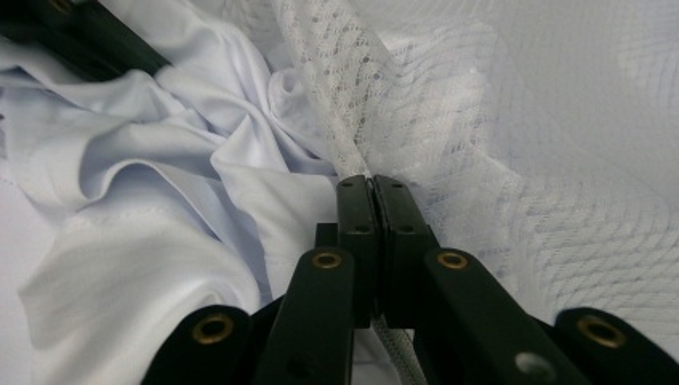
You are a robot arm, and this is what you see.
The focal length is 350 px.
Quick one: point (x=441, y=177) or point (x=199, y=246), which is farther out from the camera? Point (x=441, y=177)
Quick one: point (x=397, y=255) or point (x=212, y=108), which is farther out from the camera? Point (x=212, y=108)
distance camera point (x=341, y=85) 0.134 m
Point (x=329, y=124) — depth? 0.125 m
